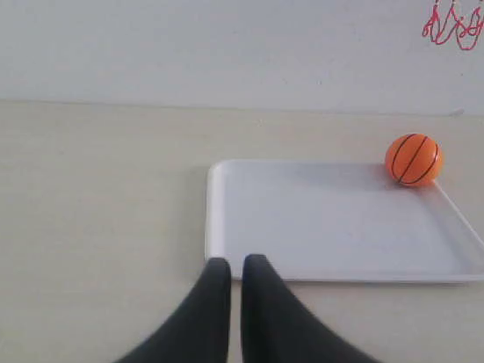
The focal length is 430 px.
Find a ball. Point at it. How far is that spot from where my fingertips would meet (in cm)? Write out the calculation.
Where the fingertips would meet: pixel (242, 306), depth ≈ 12.0 cm
Ball: pixel (414, 158), depth ≈ 47.4 cm
Ahead = object depth - fingertip depth = 47.4 - 12.0 = 35.4 cm
Right of the fingertips ≈ 19.2 cm
Down from the fingertips ≈ -6.8 cm
Straight-line distance = √(ahead² + right² + down²) = √(35.4² + 19.2² + (-6.8)²) = 40.8 cm
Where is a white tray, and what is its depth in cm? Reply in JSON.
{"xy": [343, 255], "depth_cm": 40.4}
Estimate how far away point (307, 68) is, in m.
0.638
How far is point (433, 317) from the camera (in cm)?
34.7
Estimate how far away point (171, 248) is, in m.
0.401
